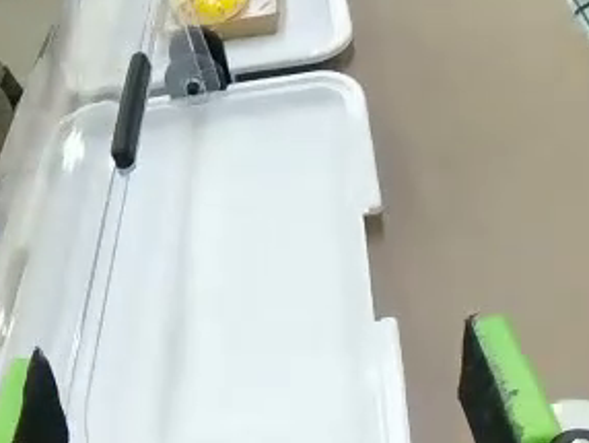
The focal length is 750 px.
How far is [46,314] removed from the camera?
341 millimetres

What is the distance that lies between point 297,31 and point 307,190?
0.226 metres

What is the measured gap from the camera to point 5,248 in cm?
38.1

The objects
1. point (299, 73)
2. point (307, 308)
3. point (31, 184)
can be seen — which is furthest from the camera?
point (299, 73)

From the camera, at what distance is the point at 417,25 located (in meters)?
0.763

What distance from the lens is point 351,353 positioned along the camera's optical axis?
1.678 feet

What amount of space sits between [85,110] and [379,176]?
0.283 m

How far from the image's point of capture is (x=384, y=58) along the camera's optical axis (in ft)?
2.410

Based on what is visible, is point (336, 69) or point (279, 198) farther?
point (336, 69)

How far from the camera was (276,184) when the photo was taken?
628 millimetres

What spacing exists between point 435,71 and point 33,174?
0.433m

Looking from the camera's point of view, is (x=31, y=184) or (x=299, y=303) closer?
(x=31, y=184)

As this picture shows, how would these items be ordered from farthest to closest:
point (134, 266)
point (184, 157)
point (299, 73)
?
1. point (299, 73)
2. point (184, 157)
3. point (134, 266)

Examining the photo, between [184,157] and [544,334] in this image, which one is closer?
[544,334]

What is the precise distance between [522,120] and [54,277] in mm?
452

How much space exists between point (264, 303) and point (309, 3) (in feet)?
1.280

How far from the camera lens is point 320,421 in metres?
0.482

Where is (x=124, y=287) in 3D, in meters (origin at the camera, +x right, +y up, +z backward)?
(-0.133, -0.054, -0.580)

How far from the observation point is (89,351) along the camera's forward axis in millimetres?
336

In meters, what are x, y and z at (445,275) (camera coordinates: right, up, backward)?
(0.114, -0.041, -0.555)

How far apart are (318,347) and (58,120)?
0.771 ft

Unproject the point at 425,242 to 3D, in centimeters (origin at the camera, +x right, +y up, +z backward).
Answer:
(10.2, -1.7, -57.7)

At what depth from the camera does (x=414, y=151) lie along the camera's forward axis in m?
0.643
